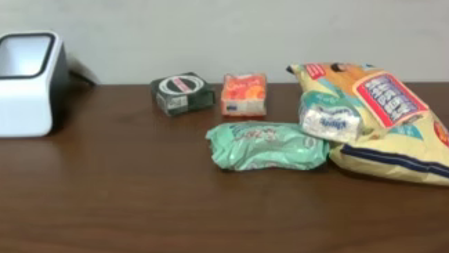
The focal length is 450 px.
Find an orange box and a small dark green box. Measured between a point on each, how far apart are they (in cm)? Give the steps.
Orange box: at (243, 96), depth ≈ 49.7 cm
Small dark green box: at (183, 91), depth ≈ 52.4 cm
Offset across the image ≈ 6.8 cm
Depth offset = 52.4 - 49.7 = 2.7 cm
Total distance = √(offset across the image² + depth offset²) = √(6.8² + 2.7²) = 7.3 cm
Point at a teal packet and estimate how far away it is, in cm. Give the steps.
Pixel: (253, 145)
Edge pixels: (210, 147), (326, 144)
Apparent size = √((326 - 210)² + (147 - 144)²) = 116 px
True size ≈ 10.5 cm
Distance = focal length × true size / apparent size = 450 × 10.5 / 116 = 40.7 cm
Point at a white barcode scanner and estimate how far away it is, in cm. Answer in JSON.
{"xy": [20, 89], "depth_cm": 47.2}
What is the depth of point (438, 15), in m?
0.536
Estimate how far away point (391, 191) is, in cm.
39.5
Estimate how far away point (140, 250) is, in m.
0.344
